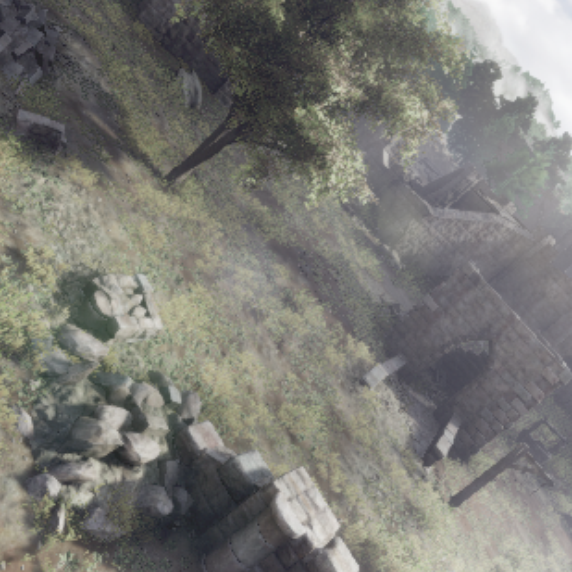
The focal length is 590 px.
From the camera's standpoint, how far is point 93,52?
66.1 feet

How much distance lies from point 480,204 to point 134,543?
4270cm

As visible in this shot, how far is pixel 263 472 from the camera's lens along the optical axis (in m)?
11.3

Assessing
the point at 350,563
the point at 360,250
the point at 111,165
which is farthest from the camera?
the point at 360,250

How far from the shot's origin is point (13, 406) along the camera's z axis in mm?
9752

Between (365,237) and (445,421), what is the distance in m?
13.9

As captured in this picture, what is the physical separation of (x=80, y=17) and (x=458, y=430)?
2135cm

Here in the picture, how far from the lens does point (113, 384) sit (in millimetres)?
11130

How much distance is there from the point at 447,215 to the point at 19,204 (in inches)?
1181

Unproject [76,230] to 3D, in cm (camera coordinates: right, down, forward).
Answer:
(-461, -129, 1368)

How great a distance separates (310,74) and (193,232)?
6.51m

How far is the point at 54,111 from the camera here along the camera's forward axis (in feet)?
51.2

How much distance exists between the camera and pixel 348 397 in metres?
18.3

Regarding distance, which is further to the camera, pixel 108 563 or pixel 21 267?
pixel 21 267

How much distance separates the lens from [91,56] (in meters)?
19.8

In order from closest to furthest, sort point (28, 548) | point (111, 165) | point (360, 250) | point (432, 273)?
point (28, 548)
point (111, 165)
point (360, 250)
point (432, 273)

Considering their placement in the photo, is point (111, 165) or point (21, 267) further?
point (111, 165)

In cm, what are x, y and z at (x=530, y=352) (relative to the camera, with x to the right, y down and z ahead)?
(977, 260, 2293)

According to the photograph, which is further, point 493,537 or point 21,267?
point 493,537

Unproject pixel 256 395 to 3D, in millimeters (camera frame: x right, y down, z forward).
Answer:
(-684, 2749, 15497)

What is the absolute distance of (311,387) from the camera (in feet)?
57.4

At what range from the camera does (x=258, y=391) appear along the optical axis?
15671 millimetres

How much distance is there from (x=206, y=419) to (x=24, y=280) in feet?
15.1
